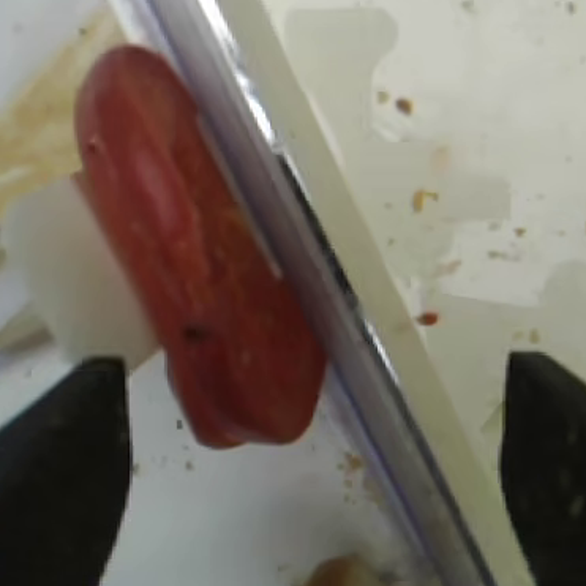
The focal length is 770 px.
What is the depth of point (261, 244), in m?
0.166
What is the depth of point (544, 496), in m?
0.102
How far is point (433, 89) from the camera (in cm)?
18.8
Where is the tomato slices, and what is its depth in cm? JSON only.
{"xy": [198, 253], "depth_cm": 14.8}
